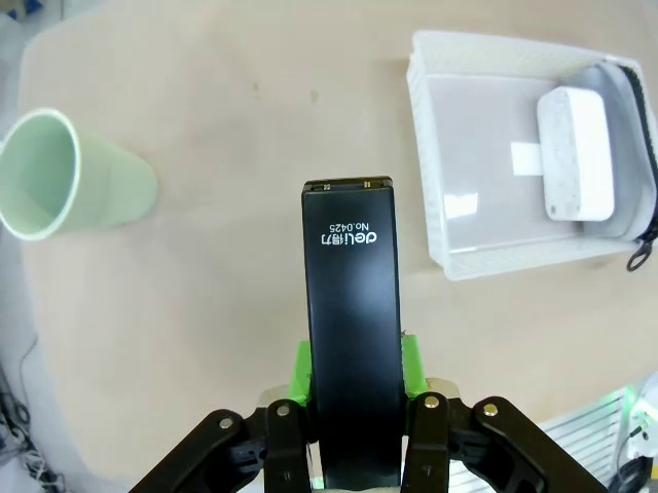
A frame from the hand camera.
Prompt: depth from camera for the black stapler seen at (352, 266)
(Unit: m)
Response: 0.112 m

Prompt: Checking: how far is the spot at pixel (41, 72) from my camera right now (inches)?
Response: 12.1 in

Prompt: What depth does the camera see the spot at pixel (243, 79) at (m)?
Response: 0.334 m

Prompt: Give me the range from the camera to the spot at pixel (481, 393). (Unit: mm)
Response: 390 mm

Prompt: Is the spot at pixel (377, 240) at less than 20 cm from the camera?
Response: Yes

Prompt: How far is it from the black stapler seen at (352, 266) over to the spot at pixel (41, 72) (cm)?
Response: 48.3 cm

